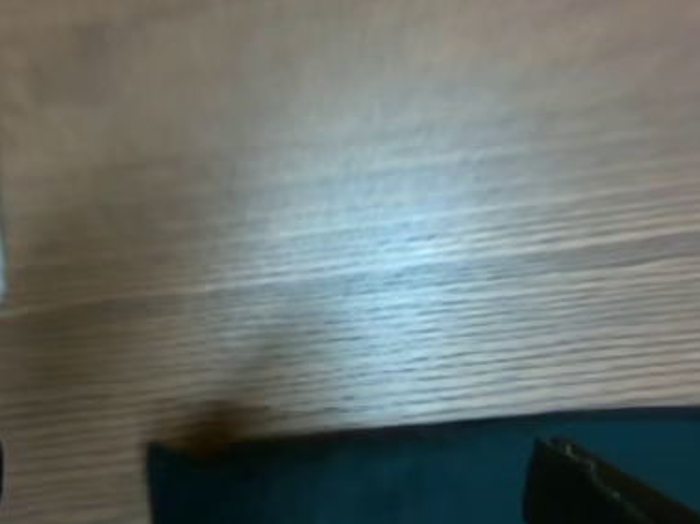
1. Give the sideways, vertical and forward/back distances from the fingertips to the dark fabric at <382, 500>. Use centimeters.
right 4.8; down 13.0; forward 10.4
